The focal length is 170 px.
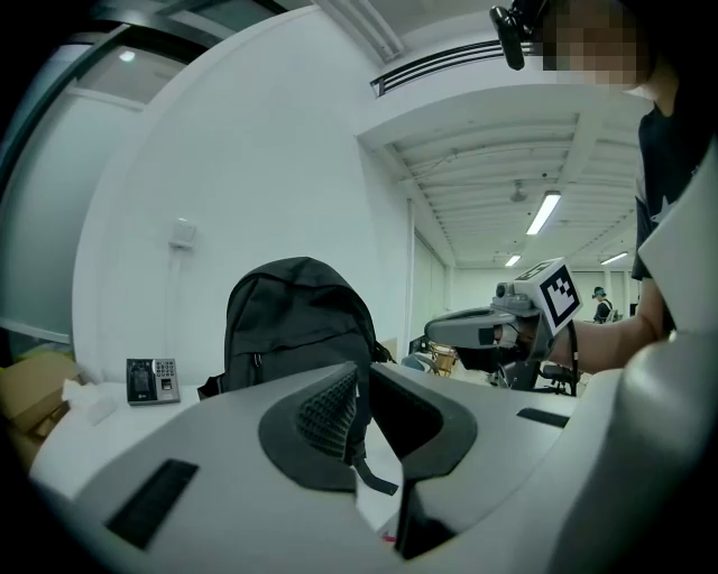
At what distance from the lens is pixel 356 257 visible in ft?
3.830

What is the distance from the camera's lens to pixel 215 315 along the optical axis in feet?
1.622

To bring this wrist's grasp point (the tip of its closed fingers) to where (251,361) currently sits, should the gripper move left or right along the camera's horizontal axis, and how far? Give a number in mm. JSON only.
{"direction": "left", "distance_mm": 150}

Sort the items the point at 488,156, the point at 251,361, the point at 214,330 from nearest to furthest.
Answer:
the point at 251,361, the point at 214,330, the point at 488,156

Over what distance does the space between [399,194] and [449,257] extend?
3336 millimetres

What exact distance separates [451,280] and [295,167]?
516.7 centimetres

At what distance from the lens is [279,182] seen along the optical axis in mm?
676

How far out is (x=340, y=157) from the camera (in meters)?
1.000

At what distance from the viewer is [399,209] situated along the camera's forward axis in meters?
1.844

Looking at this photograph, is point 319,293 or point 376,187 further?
point 376,187

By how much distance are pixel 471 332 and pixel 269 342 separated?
0.841 feet

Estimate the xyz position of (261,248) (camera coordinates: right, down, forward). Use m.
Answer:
(-0.412, -0.158, 0.641)

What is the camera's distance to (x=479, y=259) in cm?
439.1

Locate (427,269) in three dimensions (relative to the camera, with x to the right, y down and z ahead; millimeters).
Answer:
(1418, -344, 3411)

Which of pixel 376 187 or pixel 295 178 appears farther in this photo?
pixel 376 187

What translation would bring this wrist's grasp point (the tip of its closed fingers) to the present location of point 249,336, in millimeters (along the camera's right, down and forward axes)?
(-160, 17, 93)

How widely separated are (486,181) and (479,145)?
60.2cm

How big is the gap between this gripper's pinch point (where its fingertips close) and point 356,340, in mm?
189

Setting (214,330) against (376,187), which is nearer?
(214,330)

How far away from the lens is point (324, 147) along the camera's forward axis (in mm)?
878

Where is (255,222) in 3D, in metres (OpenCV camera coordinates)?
(-0.433, -0.261, 0.608)

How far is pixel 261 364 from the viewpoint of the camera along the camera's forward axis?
0.196 m

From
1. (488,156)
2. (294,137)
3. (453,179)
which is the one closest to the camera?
(294,137)

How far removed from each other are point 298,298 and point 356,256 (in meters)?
0.923

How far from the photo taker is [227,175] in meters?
0.485

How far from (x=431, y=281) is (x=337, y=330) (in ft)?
12.238

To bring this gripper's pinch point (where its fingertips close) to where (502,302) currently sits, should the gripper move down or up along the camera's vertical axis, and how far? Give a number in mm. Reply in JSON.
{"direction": "up", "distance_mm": 31}
